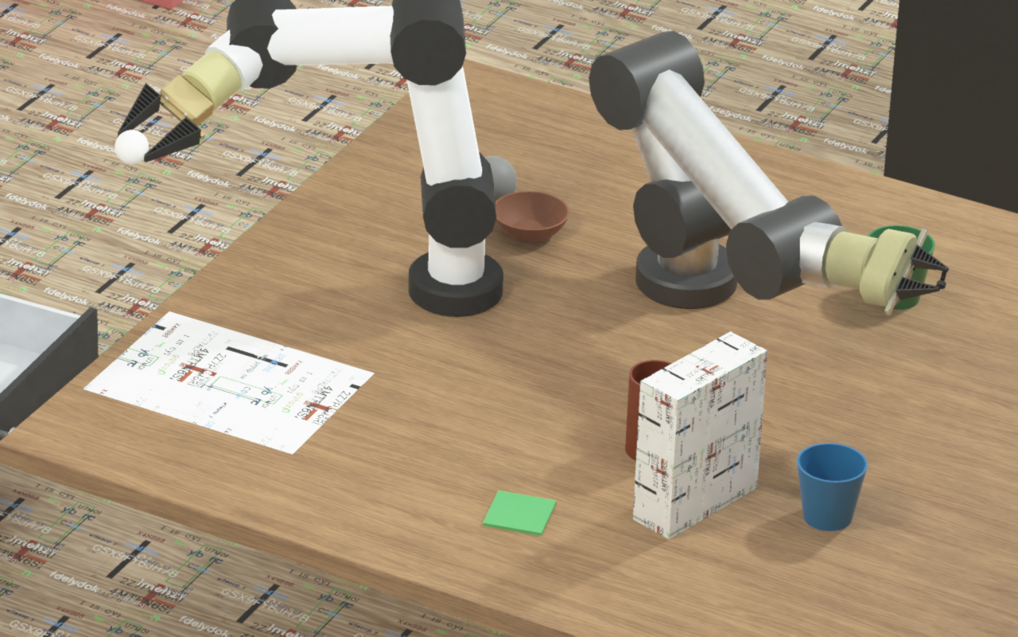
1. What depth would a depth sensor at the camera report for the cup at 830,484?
509 cm
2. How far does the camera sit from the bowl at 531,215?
574 cm
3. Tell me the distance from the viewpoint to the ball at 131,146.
542 cm
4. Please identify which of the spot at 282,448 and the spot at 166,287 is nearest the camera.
The spot at 282,448
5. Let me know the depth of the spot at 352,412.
533 cm
